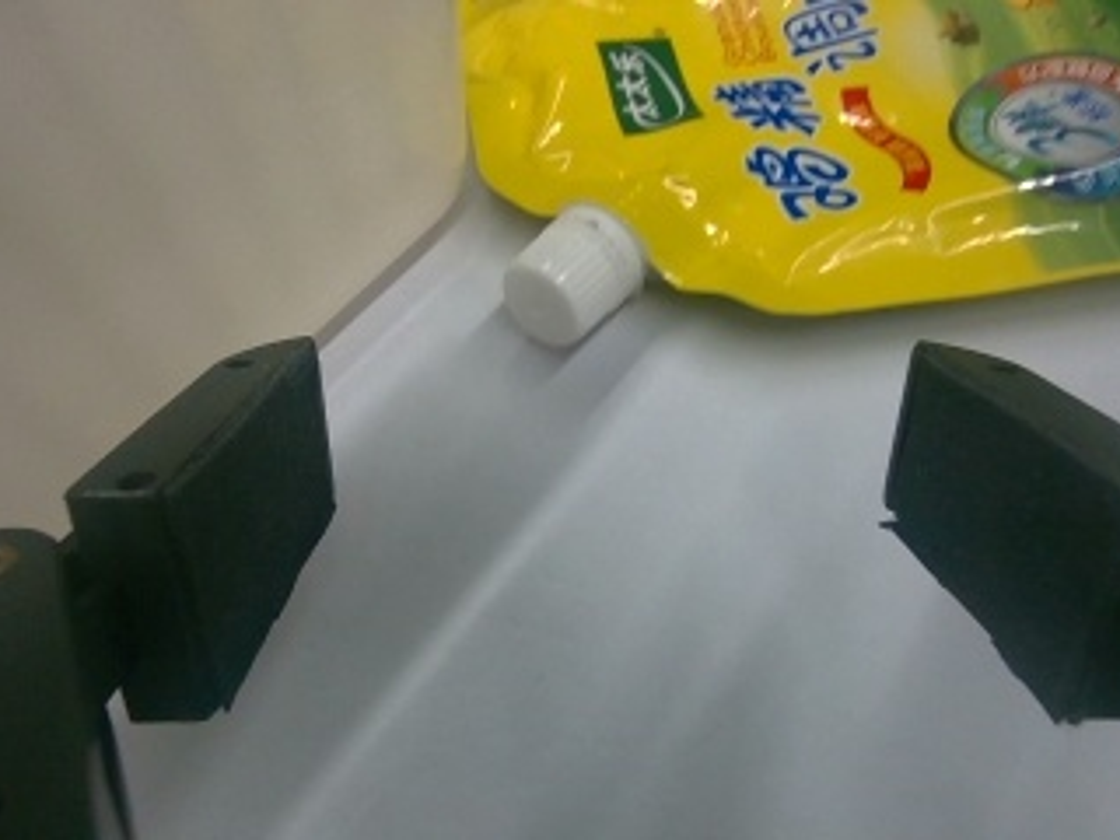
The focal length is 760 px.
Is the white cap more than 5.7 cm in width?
no
